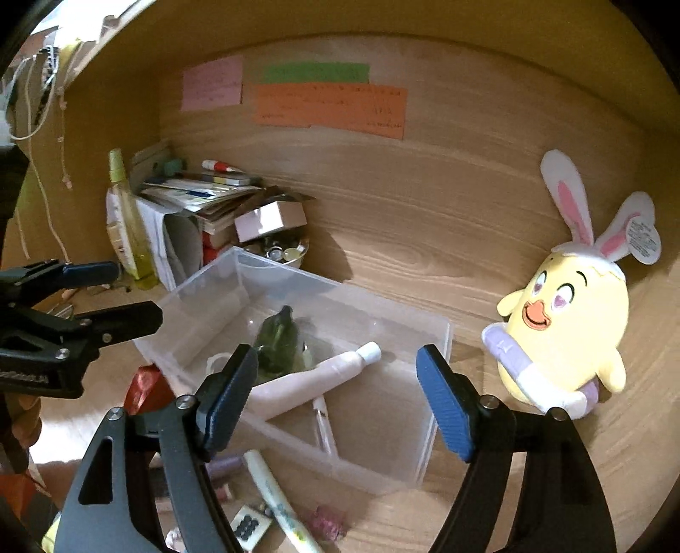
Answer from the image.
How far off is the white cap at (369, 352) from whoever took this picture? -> Around 0.258 m.
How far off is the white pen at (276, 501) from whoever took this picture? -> Around 0.141 m.
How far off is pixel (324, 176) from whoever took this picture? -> Around 0.329 m.
